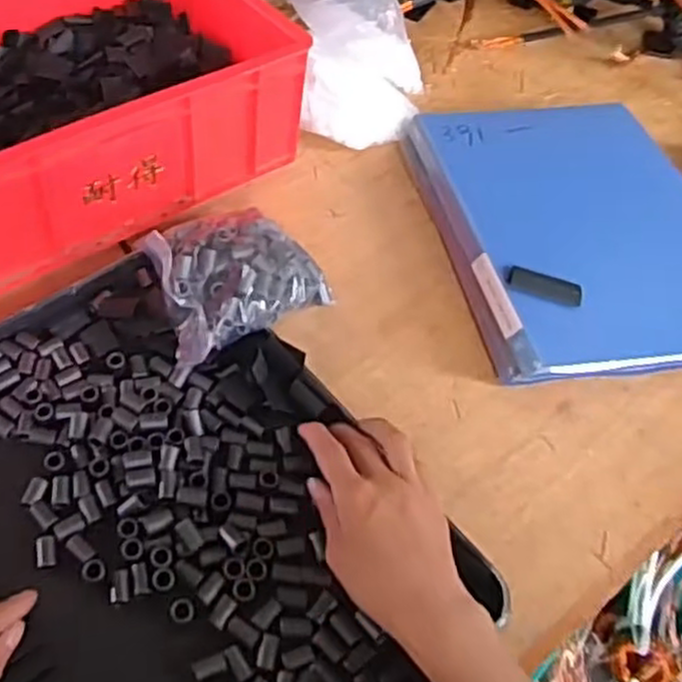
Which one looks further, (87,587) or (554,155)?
(554,155)

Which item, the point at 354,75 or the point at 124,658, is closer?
the point at 124,658

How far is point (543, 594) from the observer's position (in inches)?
21.61

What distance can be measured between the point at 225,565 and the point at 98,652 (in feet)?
0.30

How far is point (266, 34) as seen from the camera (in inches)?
26.43

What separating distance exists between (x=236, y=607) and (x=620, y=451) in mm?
309

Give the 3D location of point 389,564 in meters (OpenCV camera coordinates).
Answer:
(0.023, 0.125, 0.464)

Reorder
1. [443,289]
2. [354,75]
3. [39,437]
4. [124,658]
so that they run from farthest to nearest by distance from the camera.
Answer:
[354,75], [443,289], [39,437], [124,658]

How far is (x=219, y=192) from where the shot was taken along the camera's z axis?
0.71 metres

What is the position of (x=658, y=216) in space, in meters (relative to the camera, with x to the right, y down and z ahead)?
(0.285, -0.120, 0.723)

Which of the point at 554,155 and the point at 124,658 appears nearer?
the point at 124,658

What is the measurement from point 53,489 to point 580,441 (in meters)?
0.39

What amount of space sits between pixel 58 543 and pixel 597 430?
408 mm

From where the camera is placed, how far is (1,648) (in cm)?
44.8

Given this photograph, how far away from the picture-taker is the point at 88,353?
1.940ft

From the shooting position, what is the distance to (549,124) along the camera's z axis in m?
0.78

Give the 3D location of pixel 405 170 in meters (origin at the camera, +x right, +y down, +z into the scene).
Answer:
(0.062, -0.178, 0.762)

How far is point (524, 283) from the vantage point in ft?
2.11

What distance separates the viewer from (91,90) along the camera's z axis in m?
0.69

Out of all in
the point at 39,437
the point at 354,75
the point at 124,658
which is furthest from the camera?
the point at 354,75

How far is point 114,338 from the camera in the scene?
599mm

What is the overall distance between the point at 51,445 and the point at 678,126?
0.73m

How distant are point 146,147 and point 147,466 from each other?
0.877ft
